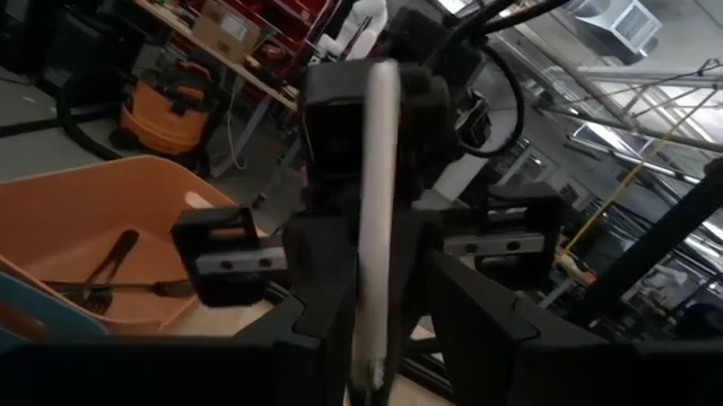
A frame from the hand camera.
- Relative to my gripper, is the orange bin near (69, 209) on the left or the right? Answer in JSON.
- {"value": "left"}
- Would moving the gripper 0.1 m in its pointing direction leave it still before the orange bin near (69, 209)? Answer in JSON.
- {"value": true}
